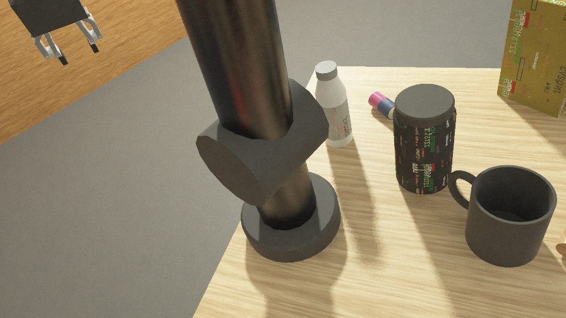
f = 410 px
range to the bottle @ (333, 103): 583 mm
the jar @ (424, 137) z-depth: 469 mm
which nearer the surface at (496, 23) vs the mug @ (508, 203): The mug @ (508, 203)
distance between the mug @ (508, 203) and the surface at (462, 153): 113 mm
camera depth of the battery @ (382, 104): 655 mm
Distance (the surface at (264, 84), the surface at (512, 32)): 403 mm
